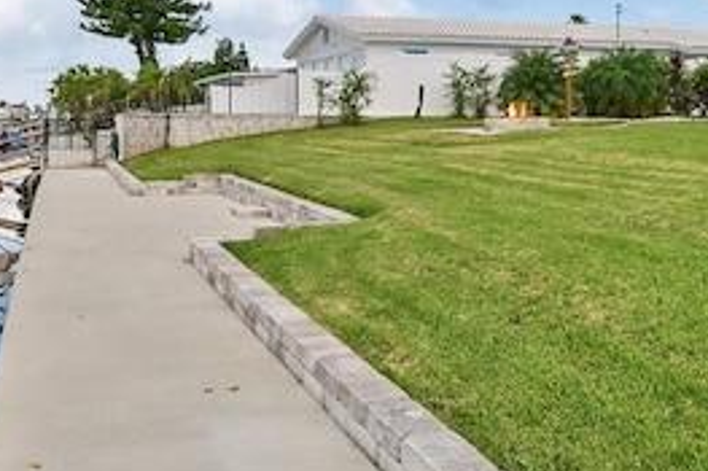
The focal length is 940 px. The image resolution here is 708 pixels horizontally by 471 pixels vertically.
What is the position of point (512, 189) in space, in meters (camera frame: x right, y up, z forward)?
(1.52, 0.48, 9.53)

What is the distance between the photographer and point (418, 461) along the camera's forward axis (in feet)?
11.0

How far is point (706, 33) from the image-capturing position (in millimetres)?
40663

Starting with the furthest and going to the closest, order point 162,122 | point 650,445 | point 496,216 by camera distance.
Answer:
1. point 162,122
2. point 496,216
3. point 650,445

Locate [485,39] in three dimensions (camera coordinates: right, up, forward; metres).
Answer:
(4.26, 6.50, 31.16)

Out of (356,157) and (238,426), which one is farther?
(356,157)

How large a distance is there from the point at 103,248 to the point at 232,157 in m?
10.4

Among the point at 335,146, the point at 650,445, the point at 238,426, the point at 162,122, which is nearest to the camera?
the point at 650,445

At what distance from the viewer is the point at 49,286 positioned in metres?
7.20

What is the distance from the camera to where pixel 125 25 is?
39.3 metres

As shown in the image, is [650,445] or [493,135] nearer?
[650,445]

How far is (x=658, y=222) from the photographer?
6.82m

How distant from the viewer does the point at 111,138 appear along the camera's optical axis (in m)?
26.8

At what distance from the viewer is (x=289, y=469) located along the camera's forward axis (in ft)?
12.2

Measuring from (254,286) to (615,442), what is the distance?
329 centimetres

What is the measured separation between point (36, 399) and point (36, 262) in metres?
4.11

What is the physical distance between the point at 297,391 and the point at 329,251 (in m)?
2.81

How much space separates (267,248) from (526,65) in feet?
65.4

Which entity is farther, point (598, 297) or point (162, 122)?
point (162, 122)

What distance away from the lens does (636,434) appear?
11.5 feet

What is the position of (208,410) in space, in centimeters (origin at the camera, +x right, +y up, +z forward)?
(-67, -78, 438)

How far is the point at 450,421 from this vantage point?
3.79 meters

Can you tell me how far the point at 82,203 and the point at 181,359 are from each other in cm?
898
